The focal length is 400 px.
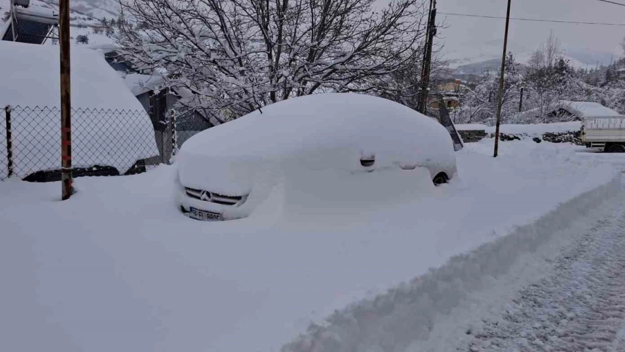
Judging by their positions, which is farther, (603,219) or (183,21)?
(183,21)

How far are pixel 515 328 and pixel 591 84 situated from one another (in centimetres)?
5533

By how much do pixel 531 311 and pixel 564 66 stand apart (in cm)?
5437

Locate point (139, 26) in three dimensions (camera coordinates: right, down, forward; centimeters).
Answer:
(-399, -344, 916)

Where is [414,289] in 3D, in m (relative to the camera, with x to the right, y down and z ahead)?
(0.72, 0.80, 2.88)

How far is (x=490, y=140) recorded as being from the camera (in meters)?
24.2

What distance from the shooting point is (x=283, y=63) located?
9274 mm

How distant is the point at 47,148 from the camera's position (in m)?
5.01

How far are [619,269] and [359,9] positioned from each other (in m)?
7.68

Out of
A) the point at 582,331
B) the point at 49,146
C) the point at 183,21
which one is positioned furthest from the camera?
the point at 183,21

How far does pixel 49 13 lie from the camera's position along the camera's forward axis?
1187 cm

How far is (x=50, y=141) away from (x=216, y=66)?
192 inches

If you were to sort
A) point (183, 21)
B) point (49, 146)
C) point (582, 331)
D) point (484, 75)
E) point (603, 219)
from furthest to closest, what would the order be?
point (484, 75)
point (183, 21)
point (603, 219)
point (49, 146)
point (582, 331)

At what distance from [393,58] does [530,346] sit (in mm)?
7960

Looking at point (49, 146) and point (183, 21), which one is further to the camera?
point (183, 21)

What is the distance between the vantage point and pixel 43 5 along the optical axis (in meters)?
13.4

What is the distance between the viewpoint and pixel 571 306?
10.7 ft

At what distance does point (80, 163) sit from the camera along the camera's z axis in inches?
207

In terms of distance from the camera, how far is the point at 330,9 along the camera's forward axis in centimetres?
937

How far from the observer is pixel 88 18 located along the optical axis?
10.6 meters

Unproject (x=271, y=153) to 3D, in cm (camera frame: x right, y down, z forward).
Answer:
(-40, -22, 389)

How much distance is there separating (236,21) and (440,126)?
5796 millimetres

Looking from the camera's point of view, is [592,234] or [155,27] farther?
[155,27]
